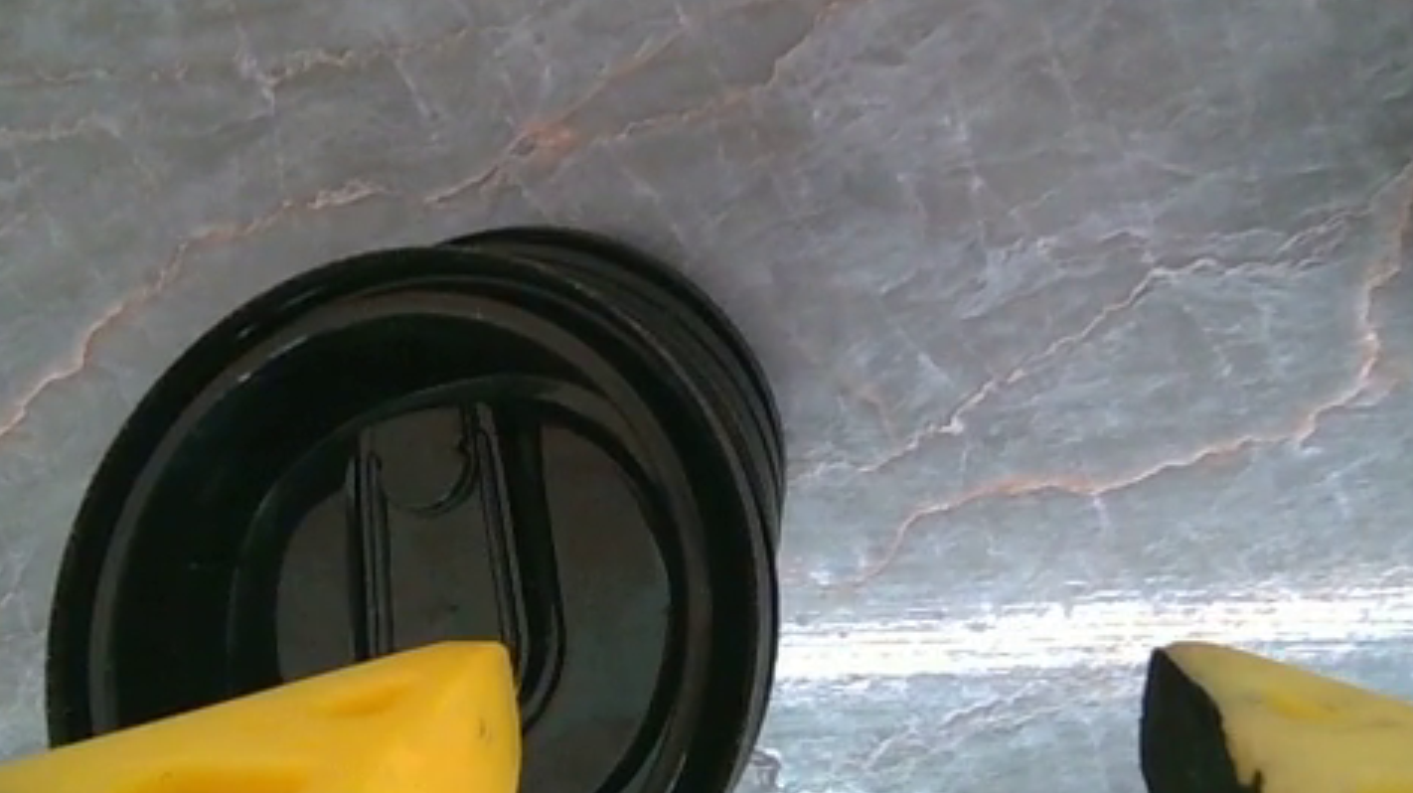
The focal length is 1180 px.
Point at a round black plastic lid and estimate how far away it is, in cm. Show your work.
Position in the image: (505, 436)
Opposite edges: (156, 386), (756, 730)
Apparent size = √((756 - 156)² + (730 - 386)²) = 692 px
True size ≈ 8.9 cm
Distance from the camera = focal length × true size / apparent size = 1180 × 8.9 / 692 = 15.2 cm
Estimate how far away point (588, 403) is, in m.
0.156
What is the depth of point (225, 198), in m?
0.233
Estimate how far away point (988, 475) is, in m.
0.230
